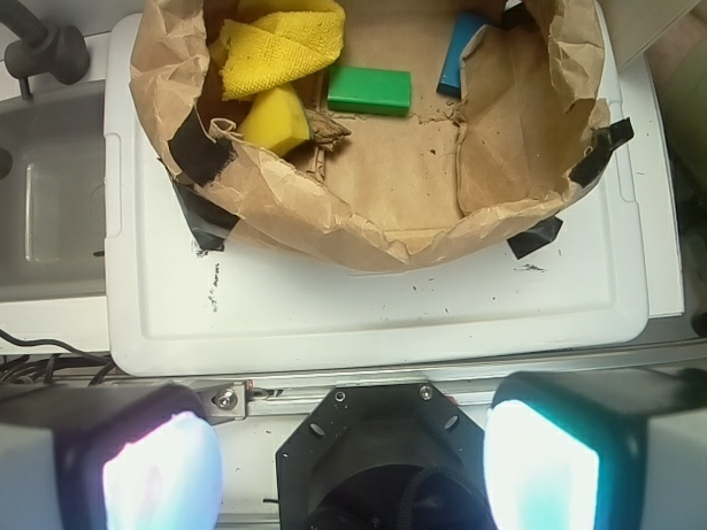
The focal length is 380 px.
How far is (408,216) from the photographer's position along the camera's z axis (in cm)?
28.8

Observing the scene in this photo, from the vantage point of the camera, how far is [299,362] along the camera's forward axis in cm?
27.5

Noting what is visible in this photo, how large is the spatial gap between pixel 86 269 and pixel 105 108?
16.3 cm

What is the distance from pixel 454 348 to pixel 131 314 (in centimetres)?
24.5

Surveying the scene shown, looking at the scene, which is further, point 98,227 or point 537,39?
point 98,227

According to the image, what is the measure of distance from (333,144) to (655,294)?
274mm

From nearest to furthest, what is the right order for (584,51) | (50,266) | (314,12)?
(584,51)
(314,12)
(50,266)

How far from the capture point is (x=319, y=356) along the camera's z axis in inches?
10.86

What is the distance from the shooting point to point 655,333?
28.8 cm

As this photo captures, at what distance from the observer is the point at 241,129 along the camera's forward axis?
25.6cm

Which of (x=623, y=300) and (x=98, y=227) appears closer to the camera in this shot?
(x=623, y=300)

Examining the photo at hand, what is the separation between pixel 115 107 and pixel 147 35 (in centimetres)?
14.3

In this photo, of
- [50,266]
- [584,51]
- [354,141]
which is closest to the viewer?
[584,51]

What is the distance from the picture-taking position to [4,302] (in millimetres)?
298

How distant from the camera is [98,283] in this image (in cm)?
29.9

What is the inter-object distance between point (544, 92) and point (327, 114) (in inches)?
6.37

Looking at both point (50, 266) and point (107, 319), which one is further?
point (50, 266)

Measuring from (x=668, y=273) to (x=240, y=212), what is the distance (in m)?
0.33

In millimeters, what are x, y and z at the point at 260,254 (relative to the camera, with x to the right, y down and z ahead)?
(-70, -8, 284)

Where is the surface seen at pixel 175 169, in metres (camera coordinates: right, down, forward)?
(-0.085, -0.046, 0.176)

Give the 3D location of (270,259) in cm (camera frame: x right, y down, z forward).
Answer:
(-6.2, -0.4, 28.3)

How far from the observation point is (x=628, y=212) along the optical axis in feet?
0.96

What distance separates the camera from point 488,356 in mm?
282
